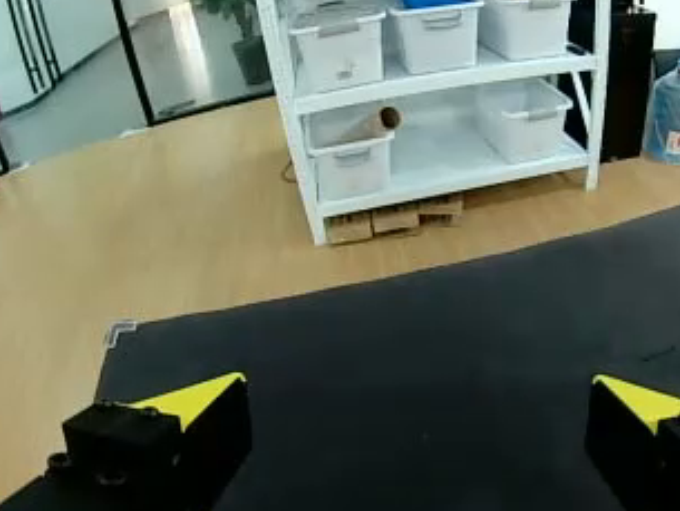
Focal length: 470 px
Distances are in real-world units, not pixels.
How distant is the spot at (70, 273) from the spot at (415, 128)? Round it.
Roughly 1.7 metres.
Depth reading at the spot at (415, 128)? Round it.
Roughly 1.9 metres.
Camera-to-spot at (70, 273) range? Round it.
Roughly 1.9 metres.
